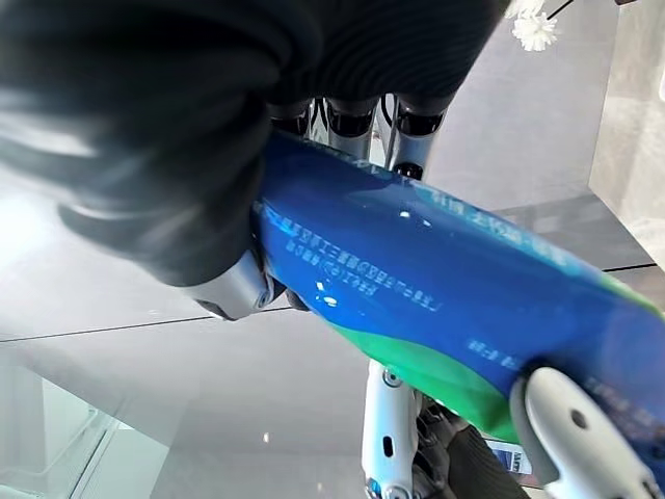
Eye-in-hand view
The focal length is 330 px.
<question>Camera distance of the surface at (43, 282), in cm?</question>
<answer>The depth is 93.2 centimetres.</answer>
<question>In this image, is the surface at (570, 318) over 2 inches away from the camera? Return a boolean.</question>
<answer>True</answer>
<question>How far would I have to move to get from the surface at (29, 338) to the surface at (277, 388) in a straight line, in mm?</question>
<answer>Best guess: 928 millimetres.</answer>
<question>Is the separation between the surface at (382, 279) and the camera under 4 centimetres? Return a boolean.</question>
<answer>False</answer>
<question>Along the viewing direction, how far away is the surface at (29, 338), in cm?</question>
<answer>Approximately 119.6 centimetres.</answer>
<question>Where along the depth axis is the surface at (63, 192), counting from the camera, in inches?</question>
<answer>About 2.4 inches.</answer>
